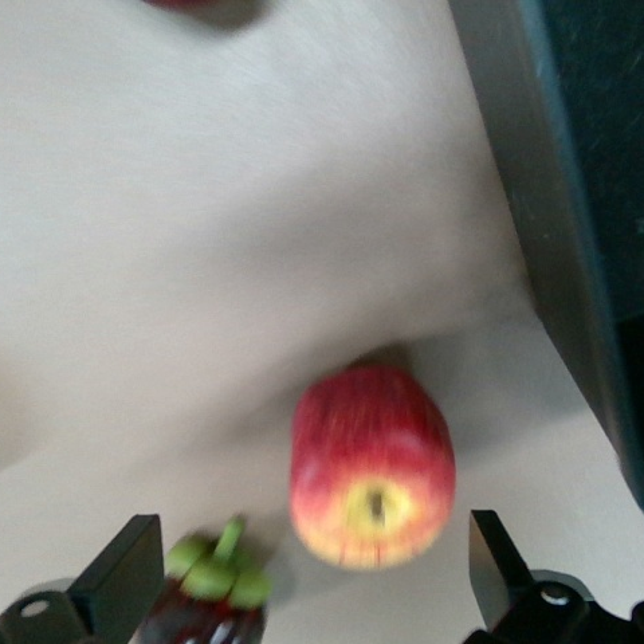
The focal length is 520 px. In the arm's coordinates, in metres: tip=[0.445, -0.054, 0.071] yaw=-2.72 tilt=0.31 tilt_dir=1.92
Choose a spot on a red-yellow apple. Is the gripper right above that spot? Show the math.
Red-yellow apple: at (372, 467)
Going straight down, the gripper lands at: (323, 485)
Error right in the picture ≈ 0.017 m
Error up in the picture ≈ 0.007 m
Picture right, in the arm's axes = (cos(yaw), sin(yaw)) = (cos(-2.72), sin(-2.72)) = (-0.912, -0.409)
Picture up, in the arm's axes = (-sin(yaw), cos(yaw)) = (0.409, -0.912)
Move = error right × picture right + error up × picture up = 0.017 × (-0.912, -0.409) + 0.007 × (0.409, -0.912) = (-0.013, -0.013) m
Goal = tip + move = (0.445, -0.054) + (-0.013, -0.013) = (0.432, -0.067) m
Length of the move = √((-0.013)² + (-0.013)²) = 0.018 m
Lined up (within 0.02 m)? 0.018 < 0.02, so yes
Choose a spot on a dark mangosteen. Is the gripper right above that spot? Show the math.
Dark mangosteen: at (203, 600)
Going straight down, the gripper lands at: (323, 485)
Error right in the picture ≈ -0.061 m
Error up in the picture ≈ -0.087 m
Picture right, in the arm's axes = (cos(yaw), sin(yaw)) = (cos(-2.72), sin(-2.72)) = (-0.912, -0.409)
Picture up, in the arm's axes = (-sin(yaw), cos(yaw)) = (0.409, -0.912)
Move = error right × picture right + error up × picture up = -0.061 × (-0.912, -0.409) + (-0.087) × (0.409, -0.912) = (0.020, 0.104) m
Goal = tip + move = (0.445, -0.054) + (0.020, 0.104) = (0.465, 0.050) m
Length of the move = √(0.020² + 0.104²) = 0.106 m
Lined up (within 0.02 m)? 0.106 ≥ 0.02, so no
